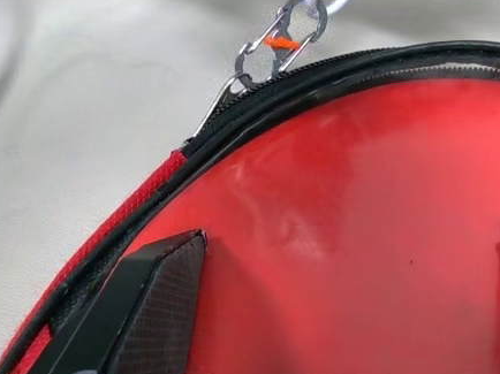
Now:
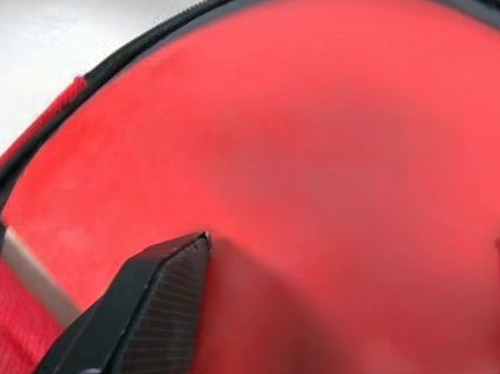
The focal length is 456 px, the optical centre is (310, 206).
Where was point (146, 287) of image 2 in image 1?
on the gripper
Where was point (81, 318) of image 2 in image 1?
on the gripper
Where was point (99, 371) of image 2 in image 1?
on the gripper
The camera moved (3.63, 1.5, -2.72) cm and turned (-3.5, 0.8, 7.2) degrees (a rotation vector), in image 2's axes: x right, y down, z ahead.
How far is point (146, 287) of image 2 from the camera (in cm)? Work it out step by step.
Match in image 1: it moves with the camera, so can't triangulate
Depth ≈ 6.9 cm
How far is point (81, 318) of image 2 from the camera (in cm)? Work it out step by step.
Match in image 1: it moves with the camera, so can't triangulate
Depth ≈ 6.4 cm
